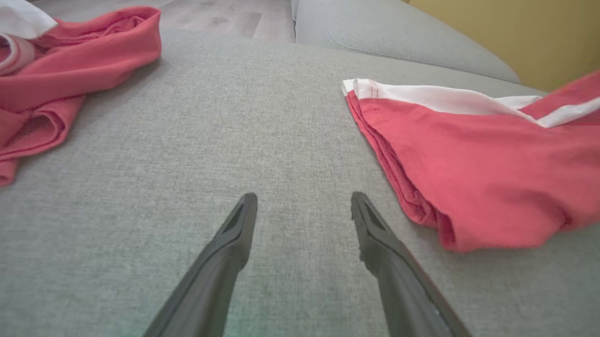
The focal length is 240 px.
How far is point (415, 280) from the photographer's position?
64mm

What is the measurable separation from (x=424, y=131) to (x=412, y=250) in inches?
3.97

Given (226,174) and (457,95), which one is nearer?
(226,174)

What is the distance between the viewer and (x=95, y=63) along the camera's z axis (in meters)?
0.17

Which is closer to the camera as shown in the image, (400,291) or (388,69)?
(400,291)

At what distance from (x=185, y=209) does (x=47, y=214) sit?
6.5 centimetres

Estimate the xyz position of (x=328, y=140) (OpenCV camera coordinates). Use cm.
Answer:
(2.1, -2.0, 17.3)

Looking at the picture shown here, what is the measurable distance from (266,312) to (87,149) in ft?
0.46

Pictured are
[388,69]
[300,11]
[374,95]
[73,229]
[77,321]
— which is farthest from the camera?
[300,11]

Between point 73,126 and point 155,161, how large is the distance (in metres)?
0.07

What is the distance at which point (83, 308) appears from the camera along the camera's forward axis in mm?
89

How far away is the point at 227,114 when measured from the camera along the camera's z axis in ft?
0.59

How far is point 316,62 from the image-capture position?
28.1 centimetres

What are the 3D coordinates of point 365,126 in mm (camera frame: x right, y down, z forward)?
(51, -33, 186)

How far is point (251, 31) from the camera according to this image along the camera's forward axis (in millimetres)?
1652

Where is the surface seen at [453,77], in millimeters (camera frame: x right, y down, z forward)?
(212, -126, 325)

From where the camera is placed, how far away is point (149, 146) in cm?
14.7

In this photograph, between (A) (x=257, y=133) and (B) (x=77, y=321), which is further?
(A) (x=257, y=133)

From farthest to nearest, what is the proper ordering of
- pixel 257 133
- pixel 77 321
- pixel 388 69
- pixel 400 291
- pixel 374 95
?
pixel 388 69 > pixel 374 95 > pixel 257 133 > pixel 77 321 > pixel 400 291

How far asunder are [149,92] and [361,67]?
0.23 meters

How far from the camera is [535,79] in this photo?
2.047ft

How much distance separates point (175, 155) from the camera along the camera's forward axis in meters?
0.14

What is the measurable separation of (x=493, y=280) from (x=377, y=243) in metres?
0.10
